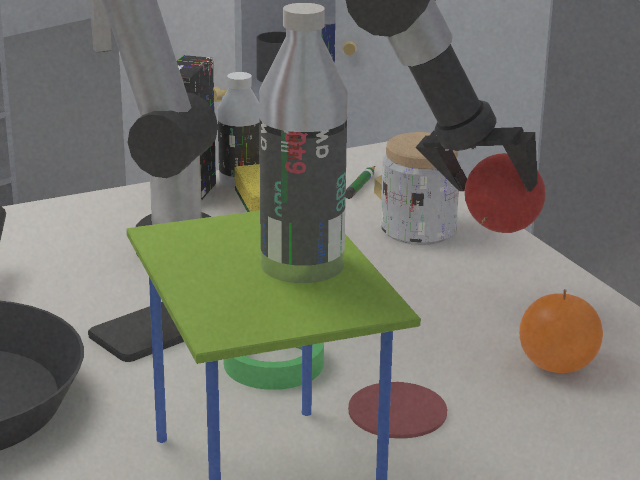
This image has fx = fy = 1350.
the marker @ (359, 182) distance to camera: 1.71 m
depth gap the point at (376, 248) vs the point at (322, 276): 0.52 m
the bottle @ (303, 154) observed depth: 0.99 m
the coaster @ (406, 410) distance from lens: 1.24 m
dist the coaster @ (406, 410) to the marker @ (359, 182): 0.52 m
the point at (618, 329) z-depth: 1.39 m
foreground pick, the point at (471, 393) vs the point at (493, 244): the point at (471, 393)
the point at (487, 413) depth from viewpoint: 1.24 m
